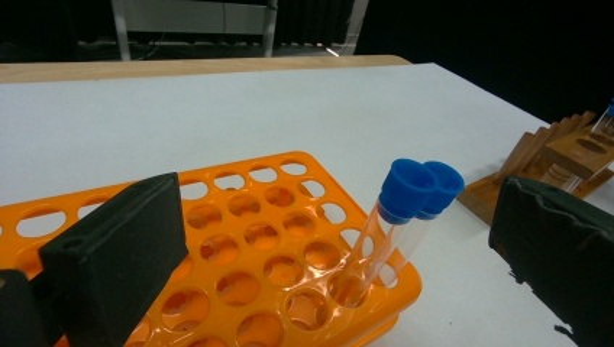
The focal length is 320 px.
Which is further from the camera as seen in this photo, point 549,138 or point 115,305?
point 549,138

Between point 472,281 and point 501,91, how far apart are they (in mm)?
1031

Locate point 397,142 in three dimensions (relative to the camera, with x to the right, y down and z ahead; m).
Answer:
(0.104, -0.037, 0.365)

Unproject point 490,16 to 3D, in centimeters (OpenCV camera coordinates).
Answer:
(60.0, -51.8, 102.3)

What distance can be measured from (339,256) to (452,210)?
0.565ft

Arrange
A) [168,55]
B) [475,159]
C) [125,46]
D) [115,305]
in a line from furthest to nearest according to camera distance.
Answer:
[168,55] → [125,46] → [475,159] → [115,305]

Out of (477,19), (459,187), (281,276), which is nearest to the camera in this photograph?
(459,187)

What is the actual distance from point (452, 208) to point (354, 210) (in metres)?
0.145

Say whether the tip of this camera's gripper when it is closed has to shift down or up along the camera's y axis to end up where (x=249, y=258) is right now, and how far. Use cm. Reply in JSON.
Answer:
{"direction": "down", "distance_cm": 3.3}

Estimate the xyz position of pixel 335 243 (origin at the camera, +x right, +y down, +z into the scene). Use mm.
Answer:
(15, 37, 169)

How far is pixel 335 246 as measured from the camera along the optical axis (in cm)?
16.7

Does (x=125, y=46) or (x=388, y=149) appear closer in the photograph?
(x=388, y=149)

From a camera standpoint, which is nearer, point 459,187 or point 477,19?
point 459,187

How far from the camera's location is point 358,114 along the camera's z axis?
40.0cm

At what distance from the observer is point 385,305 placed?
14.6 cm

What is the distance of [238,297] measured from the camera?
0.139 metres

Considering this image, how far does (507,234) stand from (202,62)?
0.487m

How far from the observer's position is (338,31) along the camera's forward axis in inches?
100.19

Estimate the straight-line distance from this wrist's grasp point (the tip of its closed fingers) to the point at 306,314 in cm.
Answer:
6.1

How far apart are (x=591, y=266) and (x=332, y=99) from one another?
0.383m

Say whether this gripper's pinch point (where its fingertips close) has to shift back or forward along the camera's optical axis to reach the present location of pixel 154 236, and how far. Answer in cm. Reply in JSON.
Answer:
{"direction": "back", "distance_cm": 4.1}

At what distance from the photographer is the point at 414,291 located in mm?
156

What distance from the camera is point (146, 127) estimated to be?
294mm

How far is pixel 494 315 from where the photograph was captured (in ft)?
0.687

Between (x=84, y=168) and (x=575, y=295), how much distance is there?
0.941 feet

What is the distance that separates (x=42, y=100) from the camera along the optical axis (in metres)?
0.294

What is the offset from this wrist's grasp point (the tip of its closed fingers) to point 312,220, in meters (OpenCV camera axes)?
(-0.007, 0.019, 0.065)
